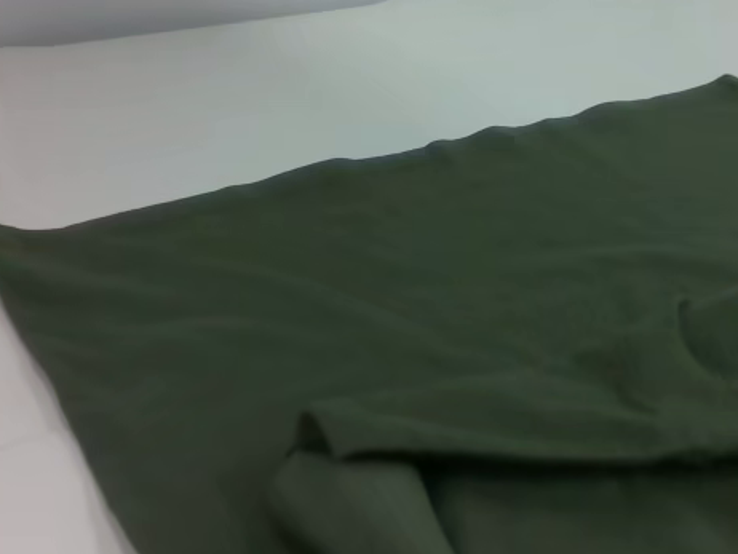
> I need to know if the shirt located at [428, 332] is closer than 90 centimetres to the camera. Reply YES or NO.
YES
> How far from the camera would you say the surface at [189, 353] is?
Looks like 39.7 centimetres.
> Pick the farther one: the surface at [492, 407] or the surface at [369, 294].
It's the surface at [369, 294].
